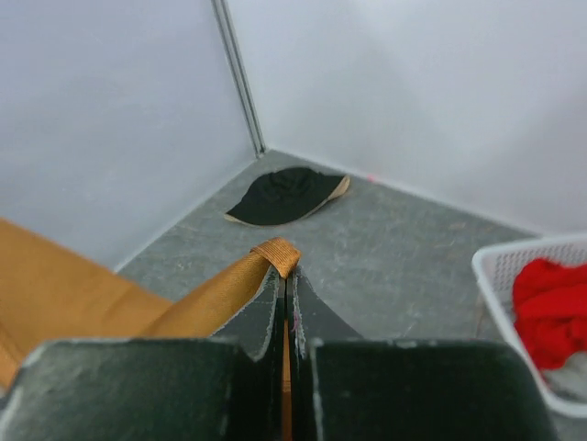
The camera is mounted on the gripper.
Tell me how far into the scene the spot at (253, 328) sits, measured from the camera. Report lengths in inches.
3.3
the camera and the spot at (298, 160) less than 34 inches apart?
no
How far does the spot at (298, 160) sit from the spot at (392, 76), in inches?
15.8
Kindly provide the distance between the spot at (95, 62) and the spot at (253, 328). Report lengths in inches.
33.8
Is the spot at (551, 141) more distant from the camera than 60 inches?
no
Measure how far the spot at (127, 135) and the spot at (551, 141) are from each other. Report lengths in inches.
34.8
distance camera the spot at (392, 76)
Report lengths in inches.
29.3
